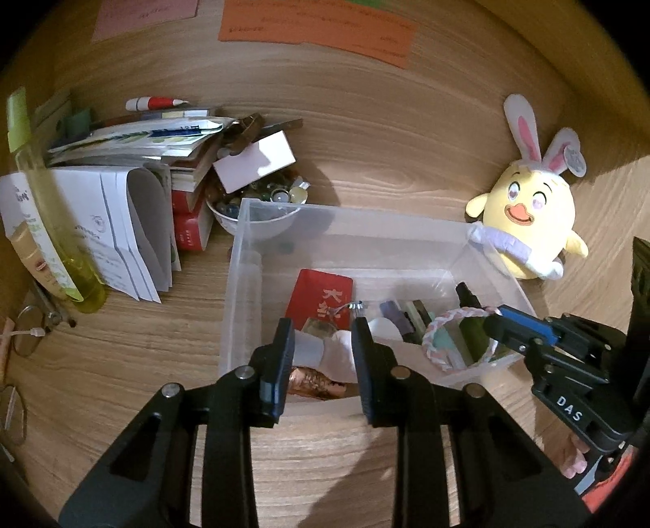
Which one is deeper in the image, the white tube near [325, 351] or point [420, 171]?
point [420, 171]
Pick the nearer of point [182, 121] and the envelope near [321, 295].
point [182, 121]
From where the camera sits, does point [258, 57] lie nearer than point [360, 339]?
no
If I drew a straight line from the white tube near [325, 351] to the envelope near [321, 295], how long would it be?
0.096 m
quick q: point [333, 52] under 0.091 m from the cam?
no
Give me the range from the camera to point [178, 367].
0.162 m
